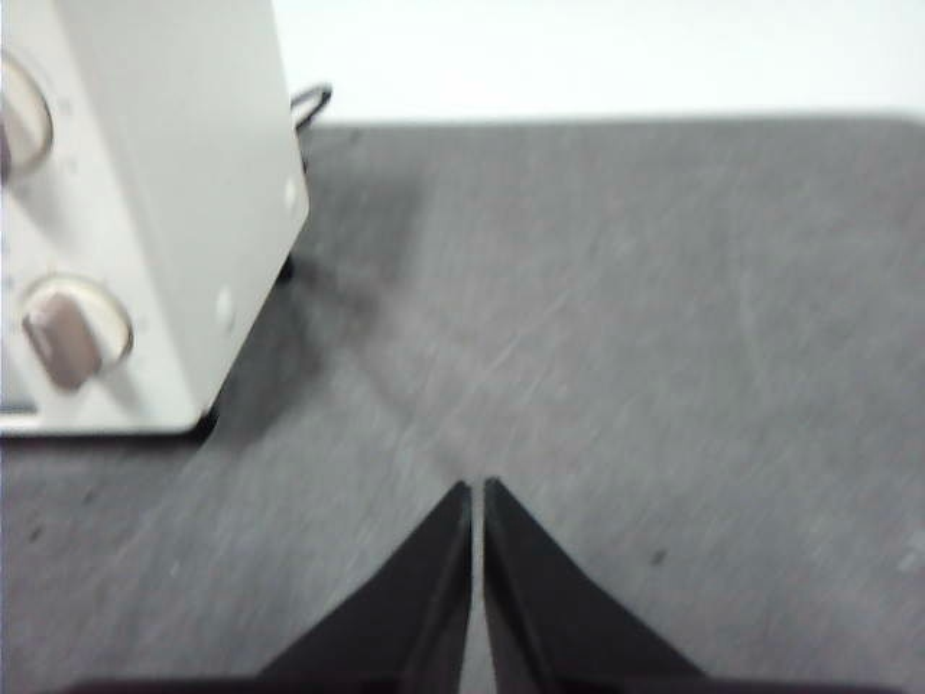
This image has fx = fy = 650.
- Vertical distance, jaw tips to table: 11.0cm.
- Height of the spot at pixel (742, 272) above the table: 0.0cm.
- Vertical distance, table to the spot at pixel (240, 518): 0.0cm.
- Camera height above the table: 20.6cm.
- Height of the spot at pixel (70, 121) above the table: 15.0cm.
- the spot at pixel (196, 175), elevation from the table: 11.3cm.
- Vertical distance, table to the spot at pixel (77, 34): 17.2cm.
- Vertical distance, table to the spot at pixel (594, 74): 4.9cm.
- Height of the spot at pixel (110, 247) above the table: 10.8cm.
